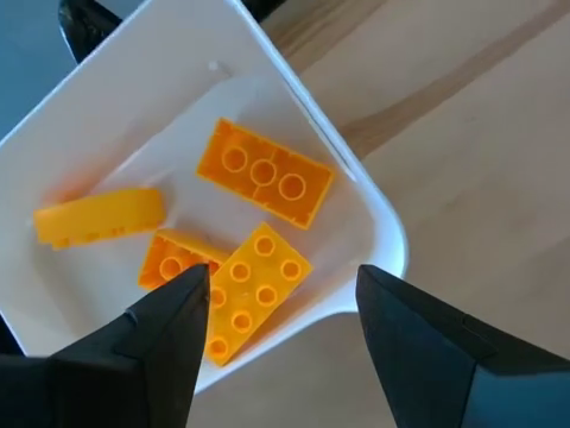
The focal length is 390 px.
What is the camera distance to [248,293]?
6.92 inches

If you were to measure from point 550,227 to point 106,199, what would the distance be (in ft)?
0.73

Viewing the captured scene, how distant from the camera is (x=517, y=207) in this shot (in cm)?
19.6

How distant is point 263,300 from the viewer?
0.577ft

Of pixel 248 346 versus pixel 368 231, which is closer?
pixel 248 346

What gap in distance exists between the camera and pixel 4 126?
1.22 meters

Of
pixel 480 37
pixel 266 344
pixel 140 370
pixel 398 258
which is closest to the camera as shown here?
pixel 140 370

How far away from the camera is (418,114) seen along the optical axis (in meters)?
0.20

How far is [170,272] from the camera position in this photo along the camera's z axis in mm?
208

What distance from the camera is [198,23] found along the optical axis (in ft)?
0.53

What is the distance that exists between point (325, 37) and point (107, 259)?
18.2 centimetres

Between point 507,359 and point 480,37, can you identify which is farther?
point 480,37

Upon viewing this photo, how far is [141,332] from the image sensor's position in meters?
0.06

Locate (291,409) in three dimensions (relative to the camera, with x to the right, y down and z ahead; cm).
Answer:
(0.3, 11.2, 22.0)

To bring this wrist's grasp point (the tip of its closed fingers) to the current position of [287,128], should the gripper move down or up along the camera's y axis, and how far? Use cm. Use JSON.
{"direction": "up", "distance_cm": 6.6}

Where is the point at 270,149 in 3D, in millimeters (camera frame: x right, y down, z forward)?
(-8, -32, 190)

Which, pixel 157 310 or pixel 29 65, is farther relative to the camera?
pixel 29 65

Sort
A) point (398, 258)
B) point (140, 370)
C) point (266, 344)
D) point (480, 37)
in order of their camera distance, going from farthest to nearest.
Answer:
point (480, 37)
point (266, 344)
point (398, 258)
point (140, 370)

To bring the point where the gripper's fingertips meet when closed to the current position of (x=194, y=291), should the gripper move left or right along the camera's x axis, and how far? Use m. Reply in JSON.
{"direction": "left", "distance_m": 0.022}

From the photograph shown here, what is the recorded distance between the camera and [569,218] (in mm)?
192

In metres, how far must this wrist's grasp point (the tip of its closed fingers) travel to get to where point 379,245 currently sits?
0.11

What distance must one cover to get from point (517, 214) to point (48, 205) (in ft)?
0.84

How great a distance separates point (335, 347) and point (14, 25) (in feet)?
4.96

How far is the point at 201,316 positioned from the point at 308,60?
0.16m

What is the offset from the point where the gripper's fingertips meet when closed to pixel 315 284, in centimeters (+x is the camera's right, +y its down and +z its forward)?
(1.5, 1.9, 10.3)

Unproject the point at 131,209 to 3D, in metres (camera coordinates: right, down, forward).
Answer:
(-0.081, -0.002, 0.197)
